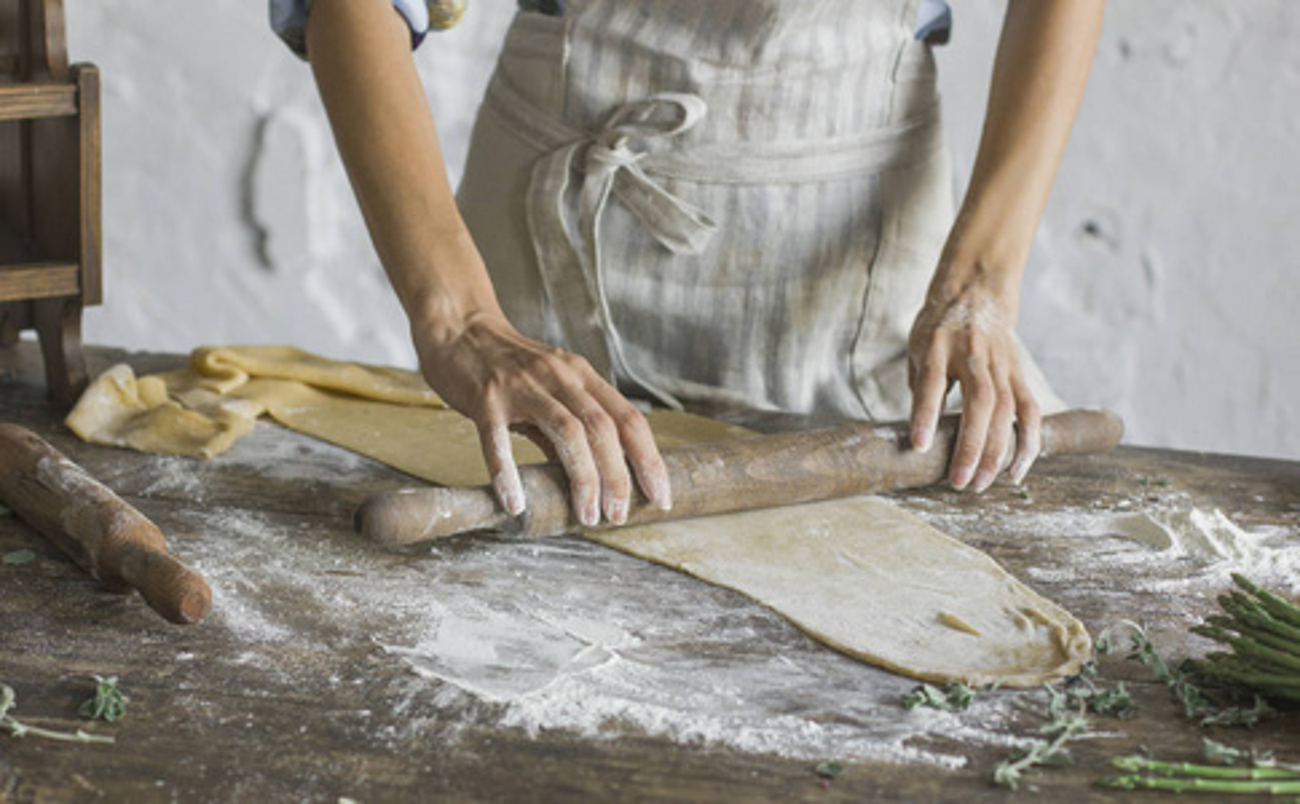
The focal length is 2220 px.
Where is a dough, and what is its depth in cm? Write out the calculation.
Location: (751, 556)
Edge pixels: (108, 371), (1089, 644)
Size in the image = sqrt((1089 - 108)^2 + (644 - 371)^2) = 1018 px
True size: about 55.4 cm
Distance from the camera = focal length * true size / size in the image = 2220 * 55.4 / 1018 = 120.8 cm
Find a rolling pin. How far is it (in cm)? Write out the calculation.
Location: (719, 481)
Edge pixels: (355, 523), (1121, 427)
Size in the image = sqrt((1121 - 355)^2 + (523 - 427)^2) = 772 px
True size: about 43.2 cm
Distance from the camera = focal length * true size / size in the image = 2220 * 43.2 / 772 = 124.2 cm
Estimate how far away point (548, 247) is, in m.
1.450
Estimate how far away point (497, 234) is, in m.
1.487
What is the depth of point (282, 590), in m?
1.134
